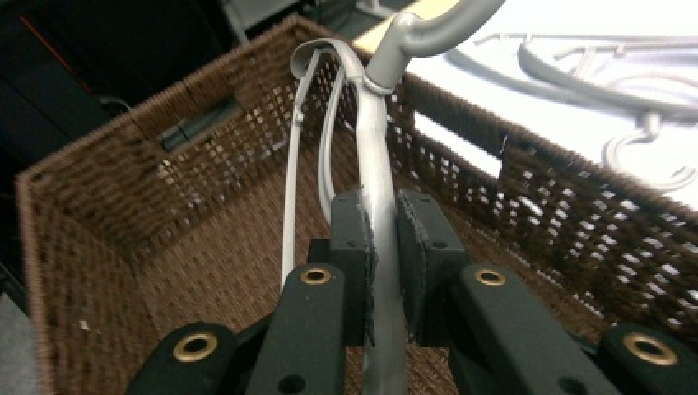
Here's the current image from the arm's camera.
From the viewpoint of this photo, the spot at pixel (101, 321) is 9.3 inches away.
Between the spot at pixel (420, 227) and the spot at pixel (392, 274), the distance is 0.6 inches.
With the spot at pixel (392, 274) set to zero depth, the spot at pixel (402, 25) sits at 1.1 inches.
The vector from the spot at pixel (606, 132) to the spot at pixel (101, 321) has a length of 17.4 inches.
Ranking the spot at pixel (40, 334) and the spot at pixel (231, 30) by depth, the farther comes out as the spot at pixel (231, 30).
Comparing the spot at pixel (420, 227) with the spot at pixel (606, 132), the nearer to the camera is the spot at pixel (420, 227).
